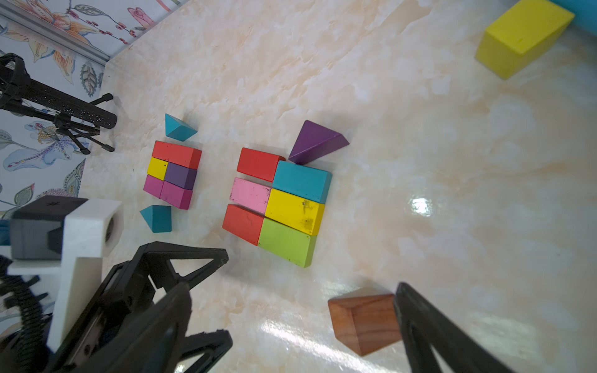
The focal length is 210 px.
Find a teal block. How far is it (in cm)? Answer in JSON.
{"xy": [305, 181], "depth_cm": 21.4}
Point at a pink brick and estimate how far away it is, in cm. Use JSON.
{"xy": [249, 195], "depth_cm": 24.9}
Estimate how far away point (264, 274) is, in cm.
23.9
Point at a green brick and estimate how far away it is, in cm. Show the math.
Pixel: (287, 242)
Endpoints: (260, 233), (313, 253)
Span in the image = sqrt((313 - 260)^2 + (253 - 233)^2) = 57 px
Real span ≈ 6.2 cm
Depth = focal length * real span / span in the image = 210 * 6.2 / 57 = 22.8 cm
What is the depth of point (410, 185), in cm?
17.9
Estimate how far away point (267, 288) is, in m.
0.234
